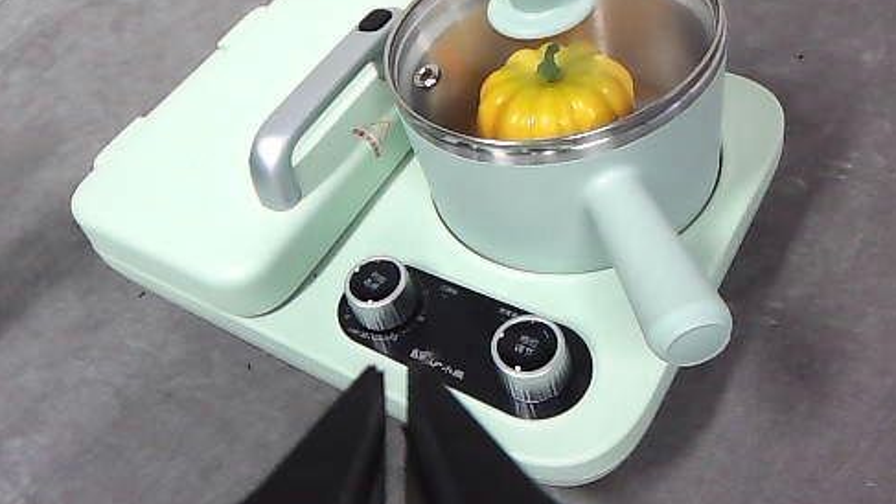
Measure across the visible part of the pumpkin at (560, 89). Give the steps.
Actual span ~ 7.8 cm
Opposite edges: (480, 95), (633, 85)
Span in the image = sqrt((633 - 480)**2 + (95 - 85)**2) = 153 px
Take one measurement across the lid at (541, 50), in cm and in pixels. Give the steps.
Actual span ~ 15.5 cm
Opposite edges: (393, 89), (719, 4)
Span in the image = sqrt((719 - 393)**2 + (89 - 4)**2) = 337 px
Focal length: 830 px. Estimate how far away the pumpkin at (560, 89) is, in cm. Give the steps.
Depth = focal length * actual span / span in the image = 830 * 7.8 / 153 = 42.3 cm
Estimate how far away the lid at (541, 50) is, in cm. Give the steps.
Depth = focal length * actual span / span in the image = 830 * 15.5 / 337 = 38.2 cm
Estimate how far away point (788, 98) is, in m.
0.515
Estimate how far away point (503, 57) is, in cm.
45.4
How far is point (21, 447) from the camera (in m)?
0.491
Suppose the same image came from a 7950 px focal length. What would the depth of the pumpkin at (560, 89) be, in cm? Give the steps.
Depth = focal length * actual span / span in the image = 7950 * 7.8 / 153 = 405.3 cm
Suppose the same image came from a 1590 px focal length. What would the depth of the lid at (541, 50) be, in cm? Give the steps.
Depth = focal length * actual span / span in the image = 1590 * 15.5 / 337 = 73.1 cm
